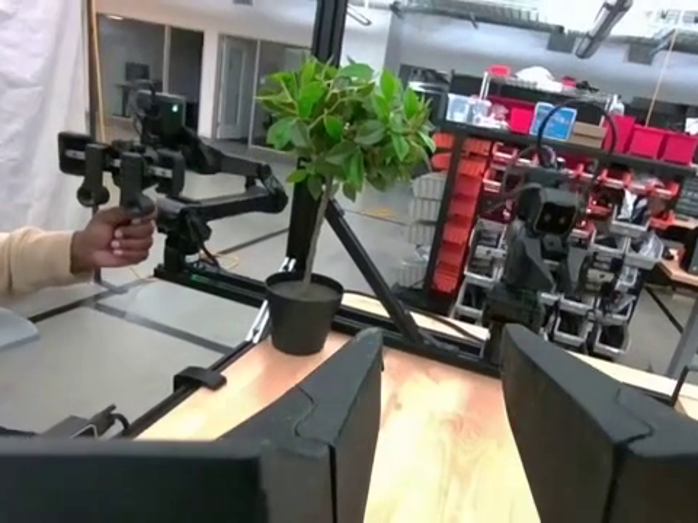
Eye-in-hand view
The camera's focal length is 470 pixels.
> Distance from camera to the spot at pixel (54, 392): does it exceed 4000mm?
No.
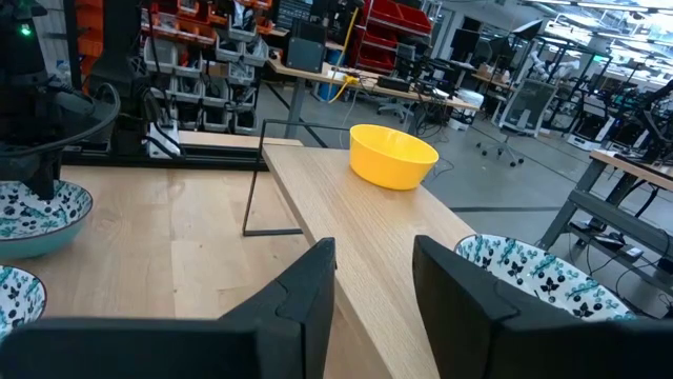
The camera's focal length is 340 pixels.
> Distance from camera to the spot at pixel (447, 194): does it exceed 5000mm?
No.
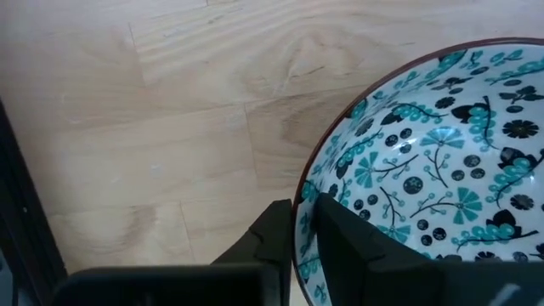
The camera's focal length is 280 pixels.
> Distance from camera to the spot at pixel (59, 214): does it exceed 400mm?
No.
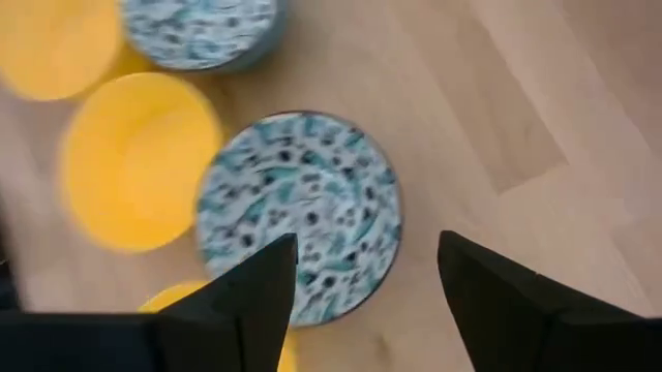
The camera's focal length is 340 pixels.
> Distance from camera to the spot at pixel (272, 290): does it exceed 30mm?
Yes.
